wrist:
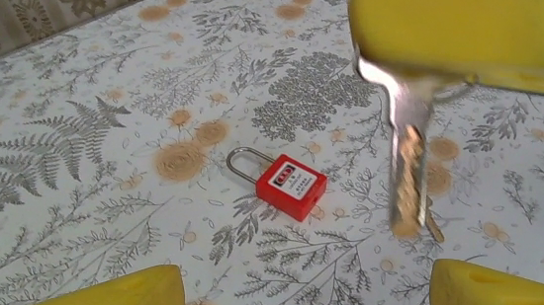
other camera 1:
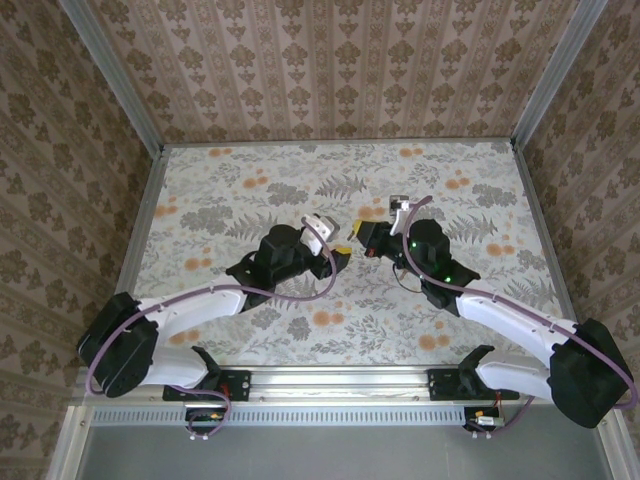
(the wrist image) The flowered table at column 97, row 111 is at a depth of 382 millimetres.
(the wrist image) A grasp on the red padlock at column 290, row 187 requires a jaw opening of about 41 millimetres.
